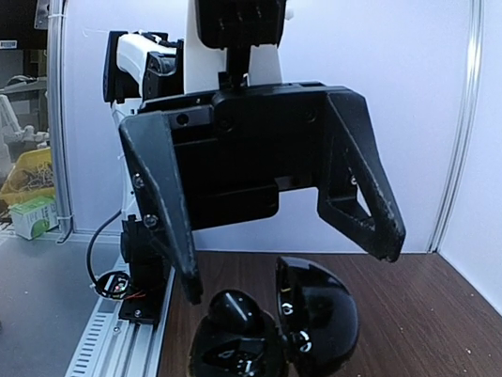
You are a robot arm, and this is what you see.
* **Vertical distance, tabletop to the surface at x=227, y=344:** 301mm
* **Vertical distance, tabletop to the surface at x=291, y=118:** 345mm
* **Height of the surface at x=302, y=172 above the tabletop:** 315mm
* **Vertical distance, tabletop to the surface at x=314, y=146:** 331mm
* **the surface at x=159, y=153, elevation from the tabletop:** 332mm
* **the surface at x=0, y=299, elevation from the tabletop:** 0mm
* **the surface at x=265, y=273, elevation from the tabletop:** 0mm
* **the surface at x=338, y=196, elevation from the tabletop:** 310mm
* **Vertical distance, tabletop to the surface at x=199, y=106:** 347mm
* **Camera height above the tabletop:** 358mm
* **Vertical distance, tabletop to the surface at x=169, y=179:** 326mm
